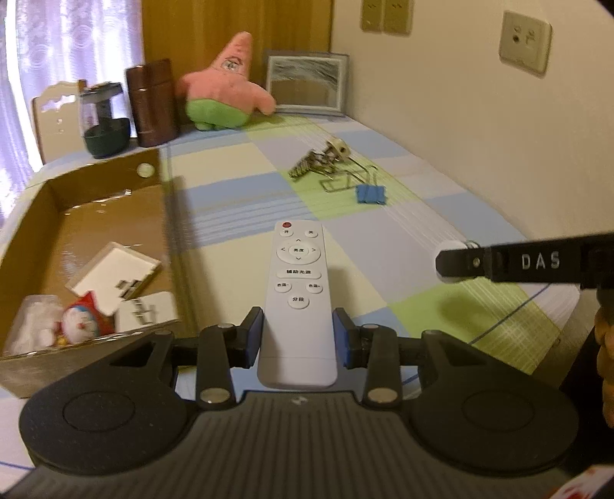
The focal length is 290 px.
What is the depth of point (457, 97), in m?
0.398
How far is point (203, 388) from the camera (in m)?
0.063
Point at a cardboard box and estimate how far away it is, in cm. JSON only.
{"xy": [99, 203], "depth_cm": 37.5}
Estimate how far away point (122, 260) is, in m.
0.287
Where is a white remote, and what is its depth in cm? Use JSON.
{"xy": [297, 349], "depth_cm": 13.3}
